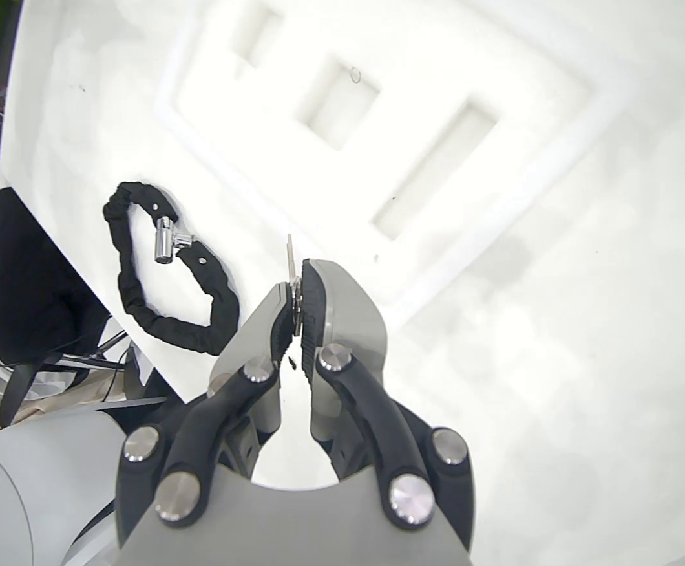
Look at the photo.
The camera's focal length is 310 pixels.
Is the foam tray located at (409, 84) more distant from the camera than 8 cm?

Yes.

